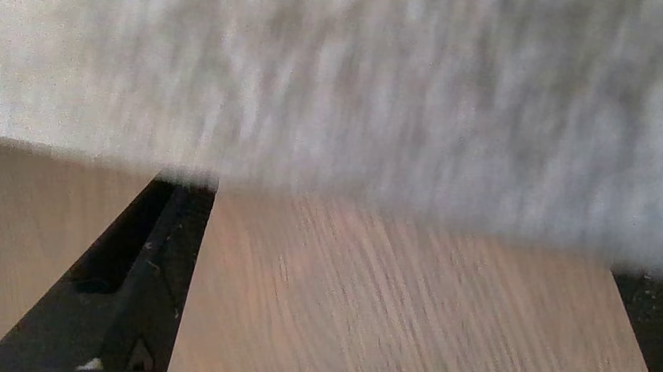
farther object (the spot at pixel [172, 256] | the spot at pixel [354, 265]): the spot at pixel [354, 265]
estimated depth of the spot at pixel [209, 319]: 28.4 centimetres
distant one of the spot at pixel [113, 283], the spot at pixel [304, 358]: the spot at pixel [304, 358]
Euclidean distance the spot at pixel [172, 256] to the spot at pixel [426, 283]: 15.1 centimetres
